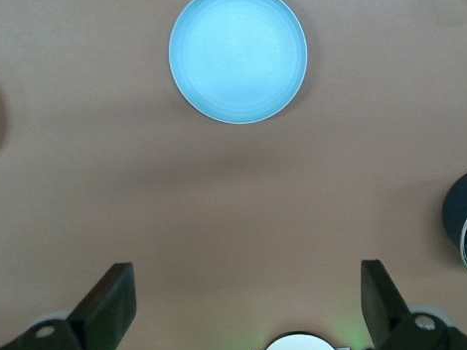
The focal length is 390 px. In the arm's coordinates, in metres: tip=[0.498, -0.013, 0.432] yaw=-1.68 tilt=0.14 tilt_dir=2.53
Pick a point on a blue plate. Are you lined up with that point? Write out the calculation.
Blue plate: at (237, 51)
Going straight down, the gripper lands at: (283, 98)
Offset right in the image: about -0.068 m
Offset up in the image: about 0.070 m
Image right, in the arm's axes = (cos(yaw), sin(yaw)) = (cos(-1.68), sin(-1.68)) = (-0.109, -0.994)
Image up, in the arm's axes = (-sin(yaw), cos(yaw)) = (0.994, -0.109)
Move = offset right * image right + offset up * image up = -0.068 * (-0.109, -0.994) + 0.070 * (0.994, -0.109) = (0.077, 0.060) m
New position = tip + move = (0.498, -0.013) + (0.077, 0.060) = (0.575, 0.047) m
Distance to move = sqrt(0.077^2 + 0.060^2) = 0.098 m
Lined up (within 0.02 m)? 0.098 >= 0.02, so no
